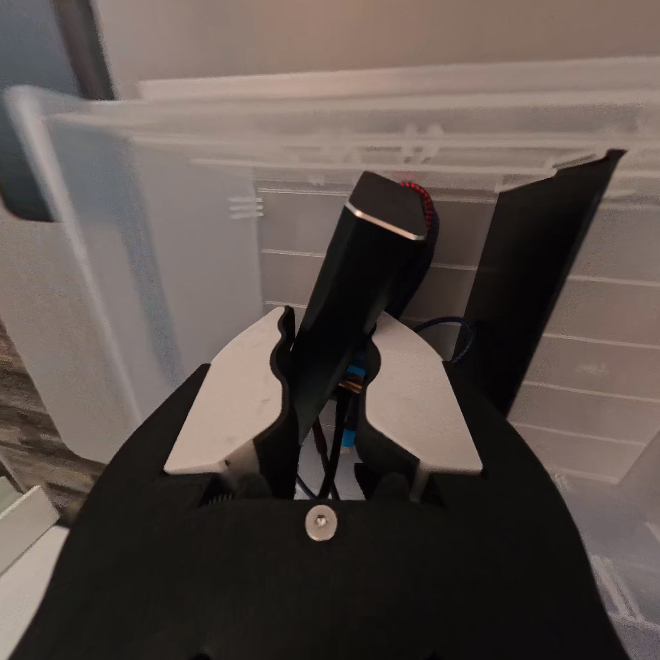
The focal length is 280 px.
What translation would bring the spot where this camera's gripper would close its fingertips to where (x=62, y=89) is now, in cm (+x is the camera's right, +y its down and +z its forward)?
(-15.3, -12.9, 1.5)

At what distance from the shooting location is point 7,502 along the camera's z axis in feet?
7.12

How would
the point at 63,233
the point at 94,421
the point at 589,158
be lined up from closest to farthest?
the point at 589,158, the point at 63,233, the point at 94,421

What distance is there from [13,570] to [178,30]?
3.39 metres

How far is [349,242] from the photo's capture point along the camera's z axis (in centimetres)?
8.2

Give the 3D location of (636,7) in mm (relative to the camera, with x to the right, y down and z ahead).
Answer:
(117, -123, 105)

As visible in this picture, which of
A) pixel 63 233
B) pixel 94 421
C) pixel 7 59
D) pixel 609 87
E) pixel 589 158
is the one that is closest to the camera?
pixel 589 158

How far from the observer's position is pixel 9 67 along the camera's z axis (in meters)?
0.16

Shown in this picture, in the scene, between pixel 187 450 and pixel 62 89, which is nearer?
pixel 187 450

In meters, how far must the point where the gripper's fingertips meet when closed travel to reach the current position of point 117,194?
0.16

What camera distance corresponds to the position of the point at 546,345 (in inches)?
6.57

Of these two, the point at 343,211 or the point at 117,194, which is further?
the point at 117,194

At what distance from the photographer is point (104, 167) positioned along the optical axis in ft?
0.57

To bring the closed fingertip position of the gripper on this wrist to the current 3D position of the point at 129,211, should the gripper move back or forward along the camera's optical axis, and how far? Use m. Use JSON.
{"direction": "forward", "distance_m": 0.040}

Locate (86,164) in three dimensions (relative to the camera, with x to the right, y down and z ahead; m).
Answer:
(-0.154, -0.105, 0.176)

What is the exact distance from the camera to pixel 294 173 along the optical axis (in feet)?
0.51

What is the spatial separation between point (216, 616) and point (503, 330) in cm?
12.4

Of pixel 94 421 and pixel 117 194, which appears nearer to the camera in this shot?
pixel 117 194

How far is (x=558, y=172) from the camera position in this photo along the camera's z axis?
0.278 feet

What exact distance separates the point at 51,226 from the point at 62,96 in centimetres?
8.6

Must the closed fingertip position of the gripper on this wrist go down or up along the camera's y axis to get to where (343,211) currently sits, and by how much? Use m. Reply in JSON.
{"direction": "up", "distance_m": 0.025}

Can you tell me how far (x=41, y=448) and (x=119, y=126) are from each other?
264.6cm

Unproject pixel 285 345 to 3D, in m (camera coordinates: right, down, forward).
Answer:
(-0.017, 0.006, 0.105)

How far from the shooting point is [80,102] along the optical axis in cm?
16.0

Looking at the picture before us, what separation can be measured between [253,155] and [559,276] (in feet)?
0.42

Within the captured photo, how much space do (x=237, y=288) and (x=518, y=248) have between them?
16.3cm

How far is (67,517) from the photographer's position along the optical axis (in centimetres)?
226.5
